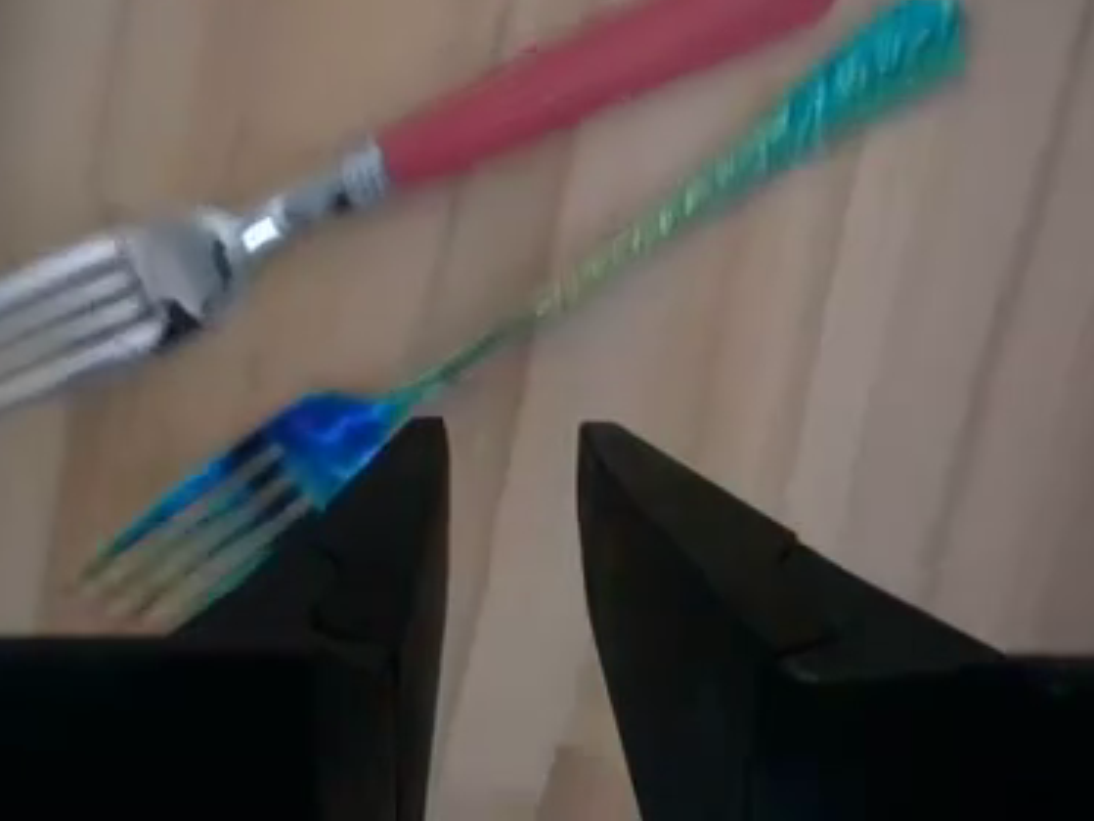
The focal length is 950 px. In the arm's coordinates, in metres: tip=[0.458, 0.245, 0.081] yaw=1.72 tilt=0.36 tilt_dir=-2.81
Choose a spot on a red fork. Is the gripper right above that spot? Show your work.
Red fork: at (382, 153)
Spot straight below the gripper: (528, 404)
Offset right in the picture ≈ -0.028 m
Offset up in the picture ≈ 0.049 m
Picture right, in the arm's axes = (cos(yaw), sin(yaw)) = (cos(1.72), sin(1.72)) = (-0.149, 0.989)
Picture up, in the arm's axes = (-sin(yaw), cos(yaw)) = (-0.989, -0.149)
Move = offset right · picture right + offset up · picture up = -0.028 · (-0.149, 0.989) + 0.049 · (-0.989, -0.149) = (-0.044, -0.035) m
New position = tip + move = (0.458, 0.245) + (-0.044, -0.035) = (0.414, 0.210) m
Length of the move = √((-0.044)² + (-0.035)²) = 0.056 m
Lined up (within 0.02 m)? 0.056 ≥ 0.02, so no
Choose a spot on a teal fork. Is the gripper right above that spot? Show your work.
Teal fork: at (664, 224)
Spot straight below the gripper: (528, 404)
Offset right in the picture ≈ 0.027 m
Offset up in the picture ≈ 0.036 m
Picture right, in the arm's axes = (cos(yaw), sin(yaw)) = (cos(1.72), sin(1.72)) = (-0.149, 0.989)
Picture up, in the arm's axes = (-sin(yaw), cos(yaw)) = (-0.989, -0.149)
Move = offset right · picture right + offset up · picture up = 0.027 · (-0.149, 0.989) + 0.036 · (-0.989, -0.149) = (-0.040, 0.021) m
New position = tip + move = (0.458, 0.245) + (-0.040, 0.021) = (0.418, 0.266) m
Length of the move = √((-0.040)² + 0.021²) = 0.045 m
Lined up (within 0.02 m)? 0.045 ≥ 0.02, so no
